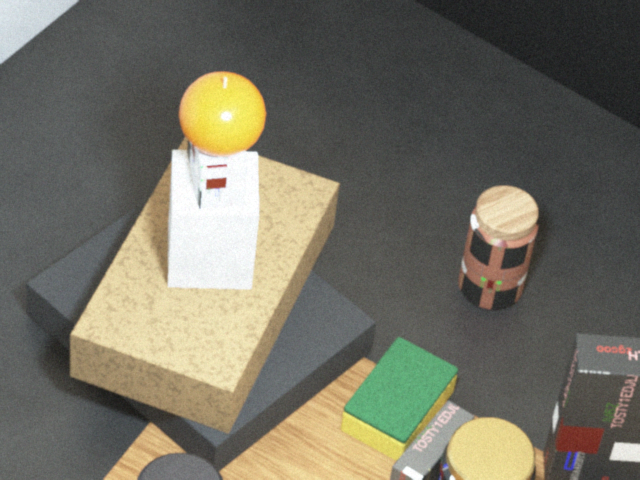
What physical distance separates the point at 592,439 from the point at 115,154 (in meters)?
0.572

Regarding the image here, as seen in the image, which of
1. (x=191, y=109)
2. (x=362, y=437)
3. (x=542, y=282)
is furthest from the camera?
(x=542, y=282)

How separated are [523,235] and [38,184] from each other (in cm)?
47.5

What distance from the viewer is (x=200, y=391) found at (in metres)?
2.004

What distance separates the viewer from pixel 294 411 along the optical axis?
6.922ft

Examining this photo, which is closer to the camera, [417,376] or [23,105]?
[417,376]

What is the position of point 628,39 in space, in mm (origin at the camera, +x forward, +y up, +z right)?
(2311, 196, 302)

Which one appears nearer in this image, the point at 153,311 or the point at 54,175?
the point at 153,311

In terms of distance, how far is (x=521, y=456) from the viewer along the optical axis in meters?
1.970

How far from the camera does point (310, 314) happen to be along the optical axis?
6.978 ft

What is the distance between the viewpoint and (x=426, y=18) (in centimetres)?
245.4

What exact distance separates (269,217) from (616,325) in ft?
1.154

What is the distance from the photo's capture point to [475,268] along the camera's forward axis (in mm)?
2172

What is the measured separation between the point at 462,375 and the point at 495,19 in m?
0.434

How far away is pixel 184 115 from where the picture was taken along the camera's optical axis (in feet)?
6.307

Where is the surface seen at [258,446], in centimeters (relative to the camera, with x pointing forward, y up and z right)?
(208.5, -18.3, -5.4)

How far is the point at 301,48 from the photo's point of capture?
2.410 metres
